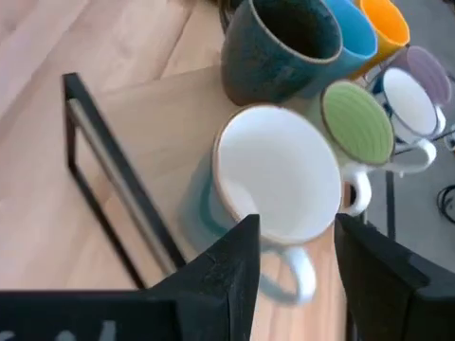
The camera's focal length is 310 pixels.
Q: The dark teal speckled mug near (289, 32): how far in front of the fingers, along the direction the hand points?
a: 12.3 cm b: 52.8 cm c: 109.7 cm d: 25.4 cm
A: d
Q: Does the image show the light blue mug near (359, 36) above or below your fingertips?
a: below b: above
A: b
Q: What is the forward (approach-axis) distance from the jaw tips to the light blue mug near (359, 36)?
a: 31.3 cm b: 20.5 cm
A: a
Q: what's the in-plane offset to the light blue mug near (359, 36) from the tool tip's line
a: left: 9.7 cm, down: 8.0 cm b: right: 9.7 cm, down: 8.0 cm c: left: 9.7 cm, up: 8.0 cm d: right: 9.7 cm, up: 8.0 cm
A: d
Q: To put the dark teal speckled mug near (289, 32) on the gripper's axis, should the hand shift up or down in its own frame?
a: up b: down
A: a
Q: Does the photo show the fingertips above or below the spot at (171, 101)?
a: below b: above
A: a
